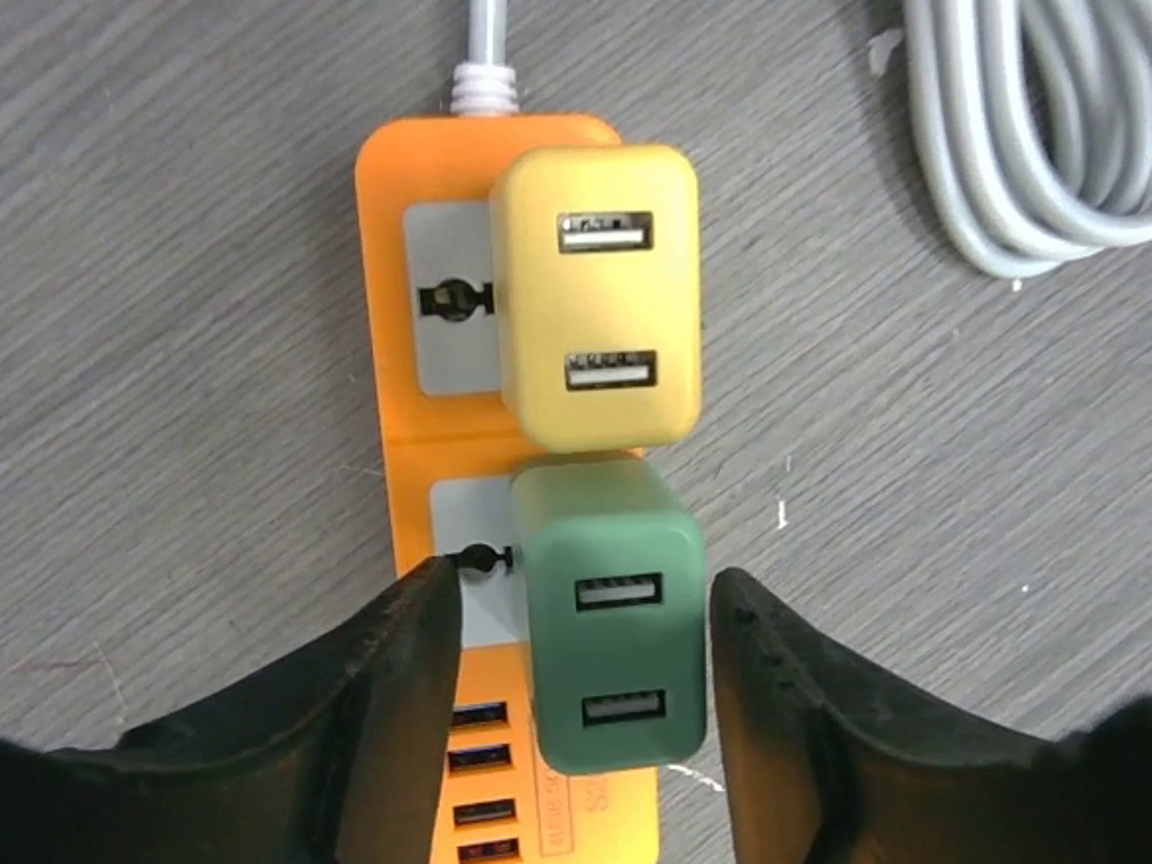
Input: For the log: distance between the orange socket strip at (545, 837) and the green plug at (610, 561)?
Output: I get 8.6 cm.
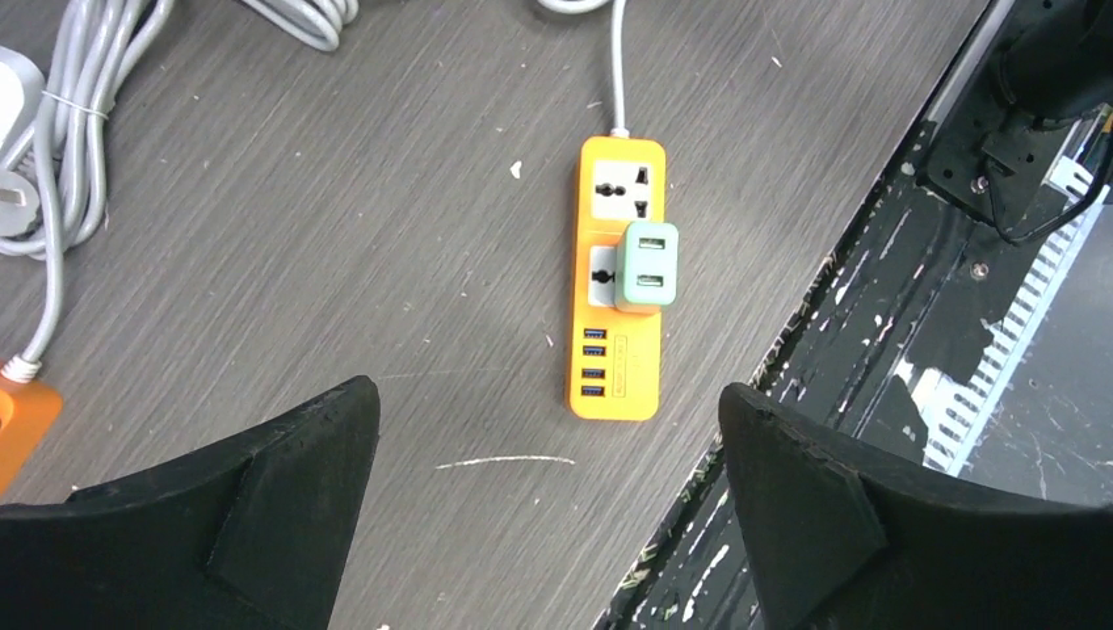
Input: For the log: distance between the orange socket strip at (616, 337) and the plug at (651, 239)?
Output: I get 6.4 cm.
